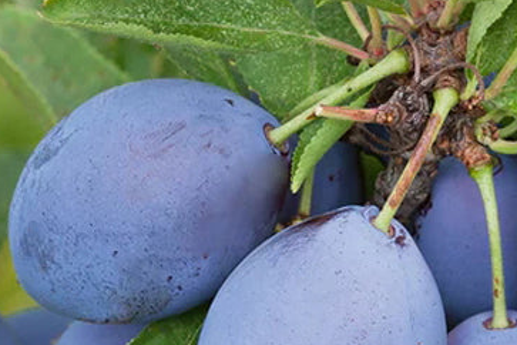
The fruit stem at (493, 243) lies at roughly 32.0 cm from the camera.
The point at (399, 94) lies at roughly 32.4 cm from the camera.
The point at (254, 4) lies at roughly 32.5 cm from the camera.
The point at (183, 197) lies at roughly 31.4 cm from the camera.
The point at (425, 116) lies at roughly 32.3 cm from the camera.
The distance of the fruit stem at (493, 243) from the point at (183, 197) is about 4.6 cm.
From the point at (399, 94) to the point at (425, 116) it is 0.5 cm.
